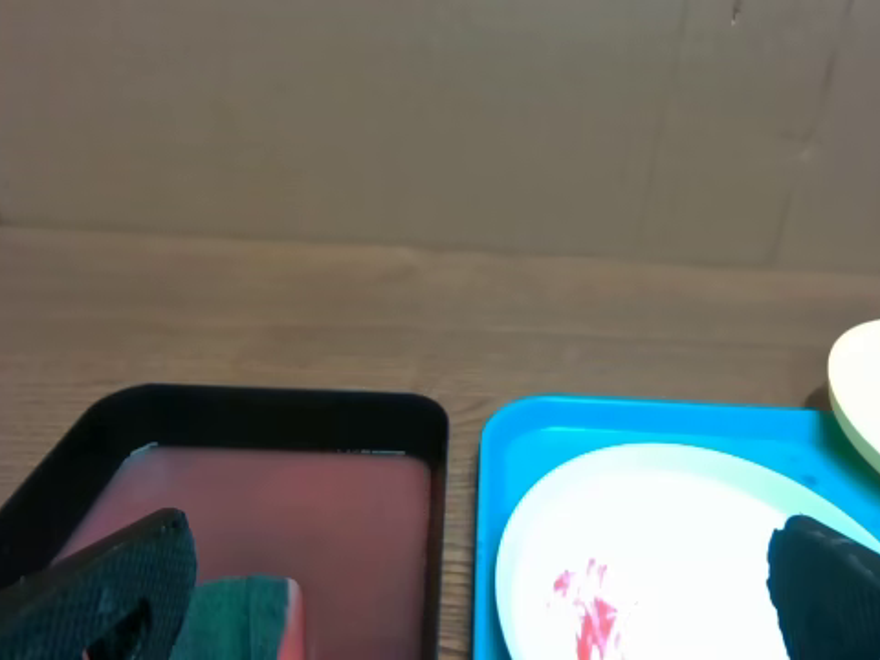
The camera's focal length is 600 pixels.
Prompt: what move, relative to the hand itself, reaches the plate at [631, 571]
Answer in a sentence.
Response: 7.0 centimetres right, 15.4 centimetres down and 13.3 centimetres forward to get there.

